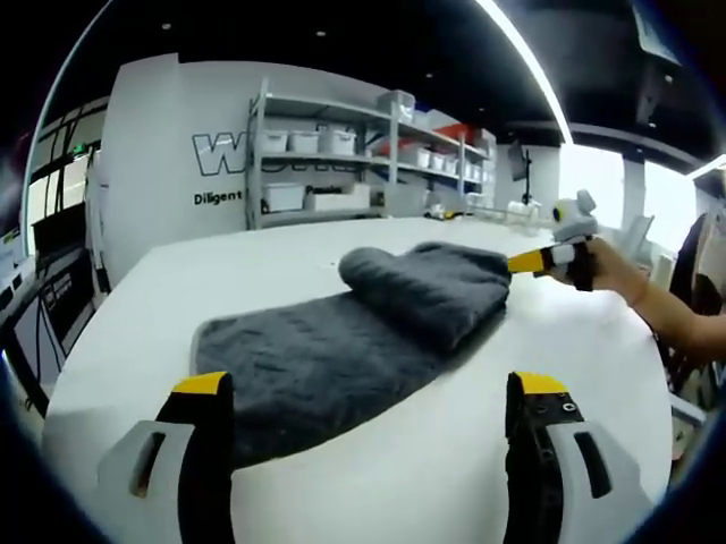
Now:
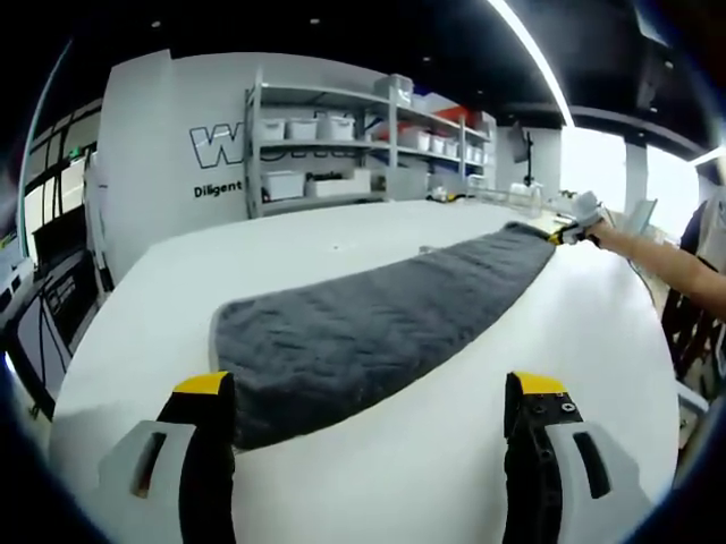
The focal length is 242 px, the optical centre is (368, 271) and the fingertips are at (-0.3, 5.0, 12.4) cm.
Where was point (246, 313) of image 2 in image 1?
[228, 332]
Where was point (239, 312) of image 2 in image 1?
[221, 330]
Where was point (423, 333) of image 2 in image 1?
[404, 357]
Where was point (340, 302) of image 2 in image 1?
[322, 322]
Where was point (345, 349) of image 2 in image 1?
[324, 372]
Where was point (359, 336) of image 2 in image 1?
[339, 358]
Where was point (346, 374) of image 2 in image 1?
[325, 398]
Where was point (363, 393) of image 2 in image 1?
[343, 418]
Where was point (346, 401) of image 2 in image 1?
[325, 425]
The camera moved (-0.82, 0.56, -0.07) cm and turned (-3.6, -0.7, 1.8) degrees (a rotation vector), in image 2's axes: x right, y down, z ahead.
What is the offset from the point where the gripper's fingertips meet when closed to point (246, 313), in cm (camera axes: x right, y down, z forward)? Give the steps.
Same point in image 1: (228, 332)
Lens distortion: significant, but it mostly cancels in the depth
With the camera's turn undone = (228, 332) rotated by (3.6, 0.7, -1.8) degrees = (236, 320)
Parallax in x = 236 - 246 = -10 px
Pixels from centre = 236 - 368 = -132 px
Depth = (focal length · move right - pixels from centre · move ahead) / parallax = (242 · (-0.82) - (-132) · (-0.07)) / (-10) = (-198.44 - 9.24) / (-10) = -207.68 / (-10) = 20.8 cm
Right of the camera ≈ -11.7 cm
Down from the camera ≈ 4.0 cm
Offset = (right, down, depth) - fingertips = (-11.7, 4.0, 20.8) - (-0.3, 5.0, 12.4) = (-11.4, -1.0, 8.4) cm
Between the fingers? no
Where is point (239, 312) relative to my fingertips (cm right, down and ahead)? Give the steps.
Same point in image 1: (221, 330)
Lens distortion: significant, but it mostly cancels in the depth
With the camera's turn undone = (221, 330) rotated by (3.6, 0.7, -1.8) degrees = (229, 318)
Parallax in x = 229 - 239 = -10 px
Pixels from centre = 229 - 368 = -139 px
Depth = (focal length · move right - pixels from centre · move ahead) / parallax = (242 · (-0.82) - (-139) · (-0.07)) / (-10) = (-198.44 - 9.73) / (-10) = -208.17 / (-10) = 20.8 cm
Right of the camera ≈ -12.5 cm
Down from the camera ≈ 3.9 cm
Offset = (right, down, depth) - fingertips = (-12.5, 3.9, 20.8) - (-0.3, 5.0, 12.4) = (-12.2, -1.1, 8.4) cm
Between the fingers? no
